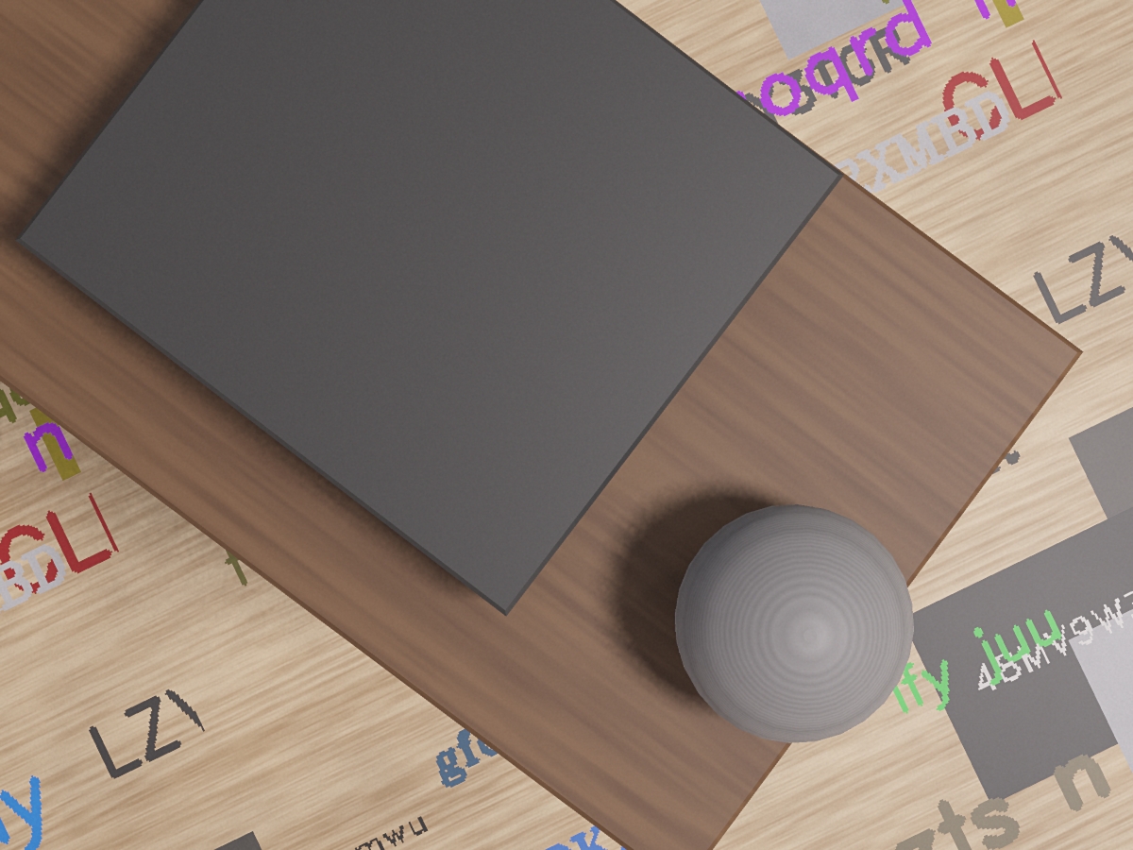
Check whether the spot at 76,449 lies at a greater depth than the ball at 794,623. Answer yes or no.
yes

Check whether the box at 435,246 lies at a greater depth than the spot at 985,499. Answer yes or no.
no

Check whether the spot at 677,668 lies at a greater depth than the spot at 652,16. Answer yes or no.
no

